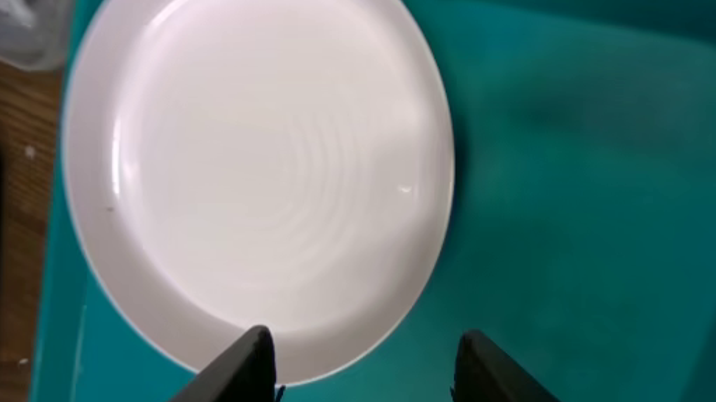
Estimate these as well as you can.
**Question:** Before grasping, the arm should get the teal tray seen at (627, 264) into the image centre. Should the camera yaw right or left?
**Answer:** right

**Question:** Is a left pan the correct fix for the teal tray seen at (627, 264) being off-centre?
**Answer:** no

